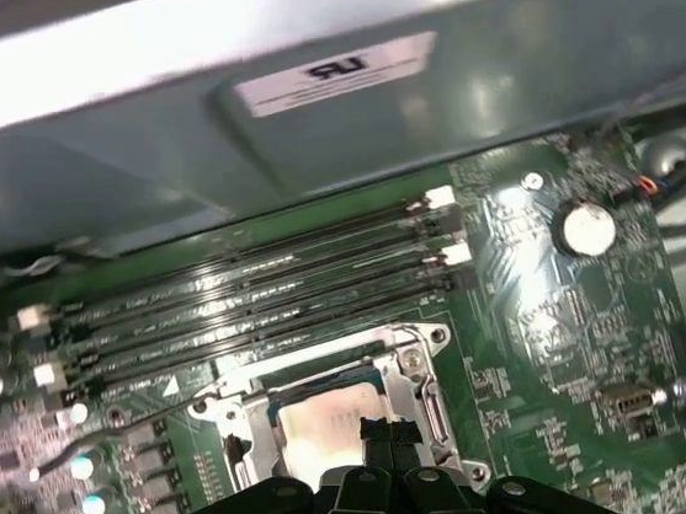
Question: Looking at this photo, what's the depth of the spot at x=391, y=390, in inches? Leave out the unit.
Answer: 7.1

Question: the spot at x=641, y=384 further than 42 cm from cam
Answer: no

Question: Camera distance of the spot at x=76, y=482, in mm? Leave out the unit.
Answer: 188

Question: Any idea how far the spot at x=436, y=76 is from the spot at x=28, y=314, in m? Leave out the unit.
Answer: 0.158

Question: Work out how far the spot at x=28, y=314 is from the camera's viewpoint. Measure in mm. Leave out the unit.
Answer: 170

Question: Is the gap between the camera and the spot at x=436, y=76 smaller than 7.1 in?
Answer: yes

